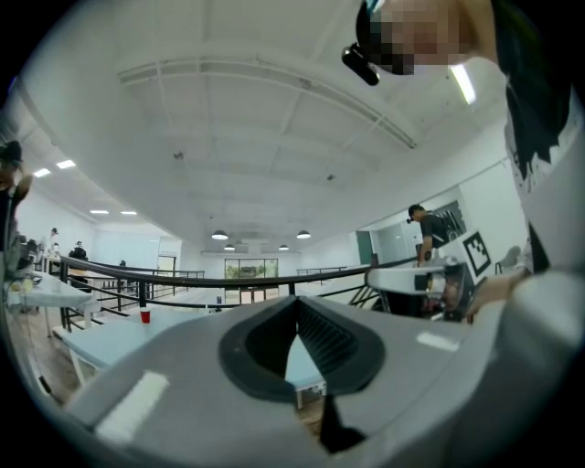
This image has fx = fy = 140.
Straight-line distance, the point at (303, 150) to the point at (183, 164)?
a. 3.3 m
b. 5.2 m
a
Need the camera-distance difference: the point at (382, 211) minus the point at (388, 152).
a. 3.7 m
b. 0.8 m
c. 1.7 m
b
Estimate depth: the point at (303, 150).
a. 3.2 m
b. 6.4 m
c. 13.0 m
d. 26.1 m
a
